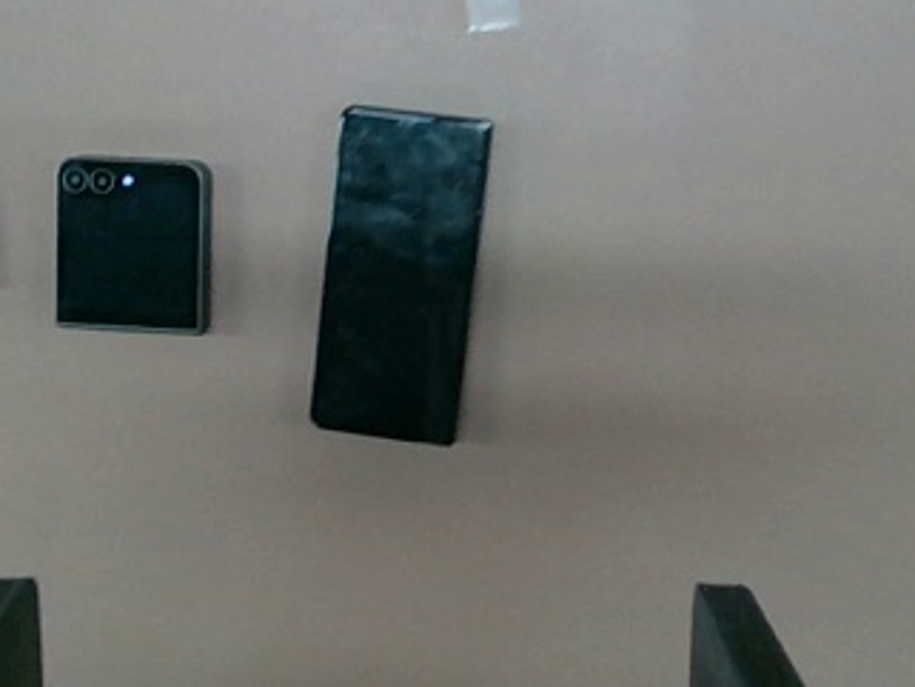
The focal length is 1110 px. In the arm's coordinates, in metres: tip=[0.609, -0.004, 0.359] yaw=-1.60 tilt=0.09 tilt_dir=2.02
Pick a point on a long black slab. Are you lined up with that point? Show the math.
Long black slab: pixel (406, 275)
Spot straight below the gripper: (479, 225)
Error right in the image: about -0.035 m
Error up in the image: about -0.023 m
Image right, in the arm's axes = (cos(yaw), sin(yaw)) = (cos(-1.60), sin(-1.60)) = (-0.029, -1.000)
Image up, in the arm's axes = (-sin(yaw), cos(yaw)) = (1.000, -0.029)
Move = error right * image right + error up * image up = -0.035 * (-0.029, -1.000) + (-0.023) * (1.000, -0.029) = (-0.022, 0.036) m
Goal = tip + move = (0.609, -0.004) + (-0.022, 0.036) = (0.587, 0.032) m
Distance to move = sqrt((-0.022)^2 + 0.036^2) = 0.042 m
Lined up (within 0.02 m)? 0.042 >= 0.02, so no
